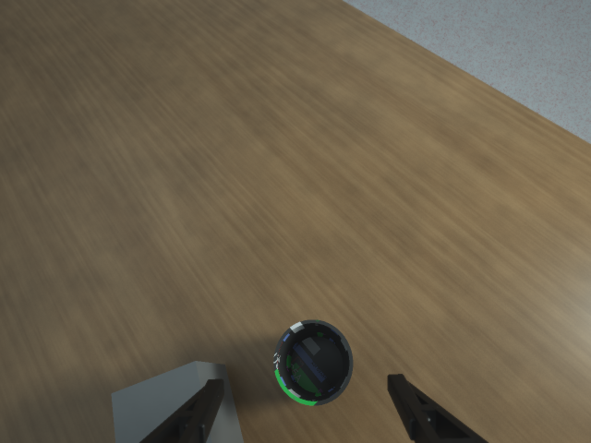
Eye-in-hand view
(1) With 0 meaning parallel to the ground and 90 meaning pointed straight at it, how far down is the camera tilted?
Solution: 64 degrees.
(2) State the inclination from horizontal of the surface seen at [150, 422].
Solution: 0 degrees.
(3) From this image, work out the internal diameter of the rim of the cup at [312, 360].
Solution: 44 mm.
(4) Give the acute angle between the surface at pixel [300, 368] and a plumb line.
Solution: 90 degrees.
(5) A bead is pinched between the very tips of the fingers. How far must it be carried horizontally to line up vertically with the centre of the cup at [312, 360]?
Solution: 12 mm.
